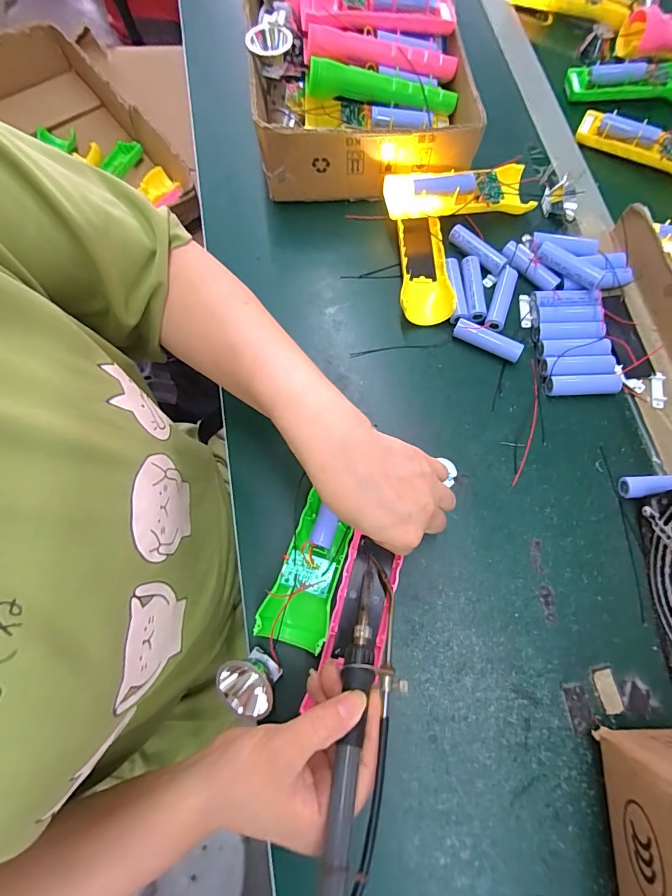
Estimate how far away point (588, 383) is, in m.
0.371
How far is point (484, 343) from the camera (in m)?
0.377
